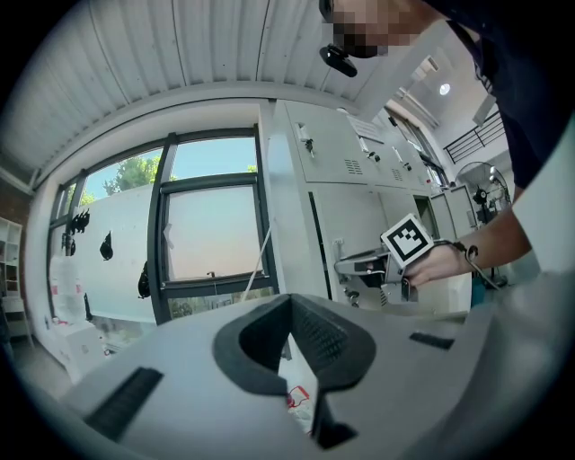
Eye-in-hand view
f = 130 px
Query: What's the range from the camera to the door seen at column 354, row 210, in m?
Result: 0.392 m.
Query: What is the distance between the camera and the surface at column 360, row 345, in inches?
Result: 1.8 in.
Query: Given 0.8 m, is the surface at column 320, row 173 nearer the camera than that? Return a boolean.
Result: True
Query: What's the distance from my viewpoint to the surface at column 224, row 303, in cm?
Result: 89.2 cm.
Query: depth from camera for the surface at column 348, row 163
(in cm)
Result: 43.9 cm.
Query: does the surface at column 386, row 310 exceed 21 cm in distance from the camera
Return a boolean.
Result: True
